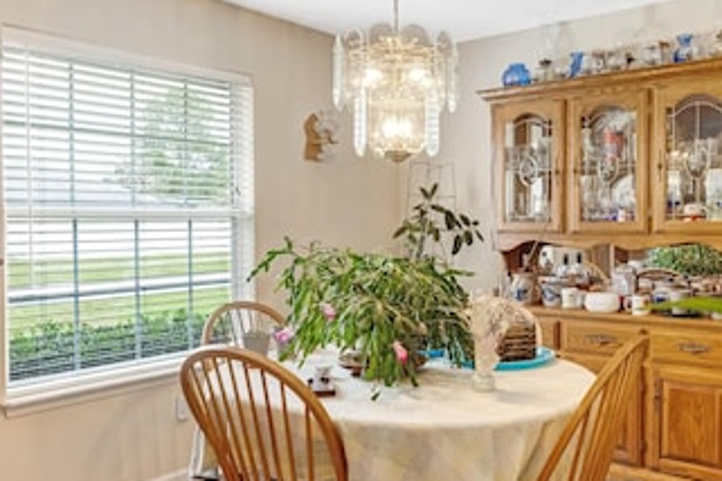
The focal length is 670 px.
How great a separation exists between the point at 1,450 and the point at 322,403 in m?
1.69

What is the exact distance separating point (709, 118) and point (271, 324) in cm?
246

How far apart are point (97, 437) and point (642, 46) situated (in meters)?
3.34

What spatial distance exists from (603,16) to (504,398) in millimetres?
2693

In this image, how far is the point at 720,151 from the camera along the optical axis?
3.07 meters

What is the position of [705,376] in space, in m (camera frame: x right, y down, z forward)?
(1.61, 0.64, 2.93)

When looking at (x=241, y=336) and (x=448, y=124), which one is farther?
(x=448, y=124)

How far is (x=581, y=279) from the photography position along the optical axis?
366cm

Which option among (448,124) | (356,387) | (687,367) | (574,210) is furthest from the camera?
(448,124)

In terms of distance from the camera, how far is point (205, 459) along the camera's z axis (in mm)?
3403

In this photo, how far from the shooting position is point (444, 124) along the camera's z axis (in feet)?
15.0

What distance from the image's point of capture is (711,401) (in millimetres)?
2914

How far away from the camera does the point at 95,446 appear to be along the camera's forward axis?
3225 millimetres

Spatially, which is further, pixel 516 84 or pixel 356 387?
pixel 516 84

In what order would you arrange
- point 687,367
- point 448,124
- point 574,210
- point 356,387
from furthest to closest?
point 448,124 > point 574,210 > point 687,367 > point 356,387

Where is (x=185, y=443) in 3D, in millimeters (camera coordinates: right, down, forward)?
(-885, 1058, 3566)

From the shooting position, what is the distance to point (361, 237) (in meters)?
4.52

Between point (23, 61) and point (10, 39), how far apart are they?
0.32 feet

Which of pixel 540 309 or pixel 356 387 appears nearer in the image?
pixel 356 387

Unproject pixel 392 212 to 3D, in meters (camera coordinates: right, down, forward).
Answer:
(0.25, -0.20, 4.75)

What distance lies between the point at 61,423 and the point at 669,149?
3.13 meters

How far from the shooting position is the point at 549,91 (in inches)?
142

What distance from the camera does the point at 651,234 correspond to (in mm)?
3245
